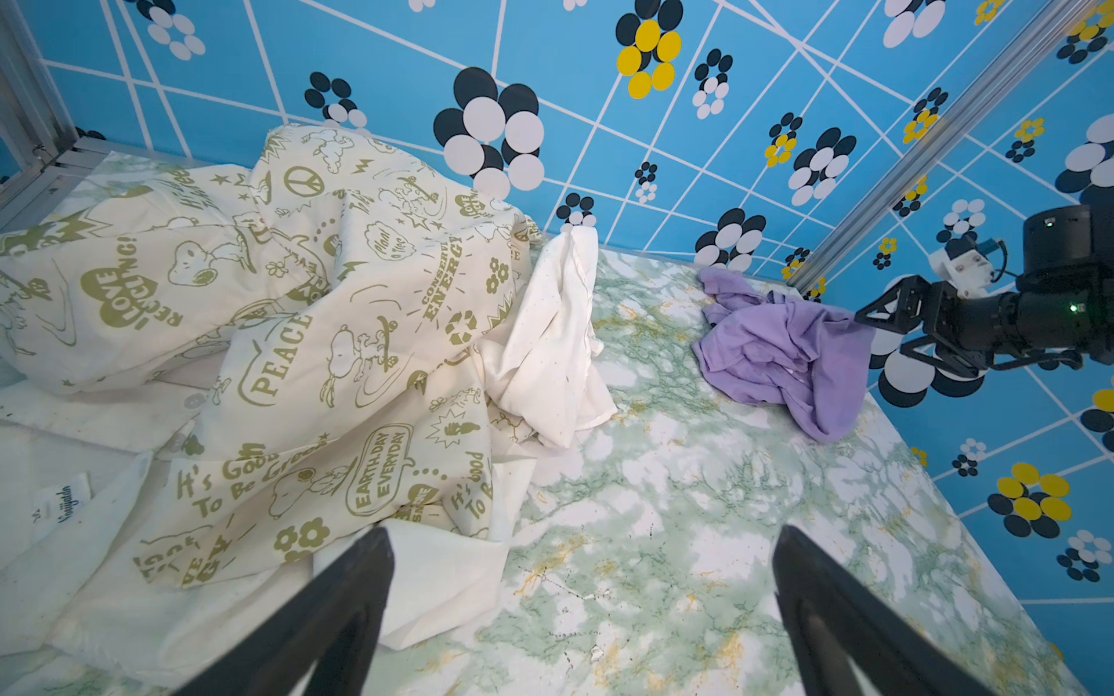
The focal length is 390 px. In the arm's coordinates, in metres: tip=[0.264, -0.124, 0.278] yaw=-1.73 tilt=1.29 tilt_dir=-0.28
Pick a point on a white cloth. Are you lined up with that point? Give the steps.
White cloth: pixel (555, 349)
Where the gripper would land if it went straight down: (427, 682)
Offset right in the picture ≈ 0.058 m
Offset up in the picture ≈ 0.243 m
Picture right, in the arm's axes = (cos(yaw), sin(yaw)) = (cos(-1.73), sin(-1.73)) = (-0.159, -0.987)
Picture up, in the arm's axes = (-sin(yaw), cos(yaw)) = (0.987, -0.159)
Move = offset right · picture right + offset up · picture up = 0.058 · (-0.159, -0.987) + 0.243 · (0.987, -0.159) = (0.231, -0.096) m
New position = tip + move = (0.264, -0.124) + (0.231, -0.096) = (0.495, -0.220) m
Distance to move = √(0.231² + (-0.096)²) = 0.250 m
Lined up (within 0.02 m)? 0.250 ≥ 0.02, so no
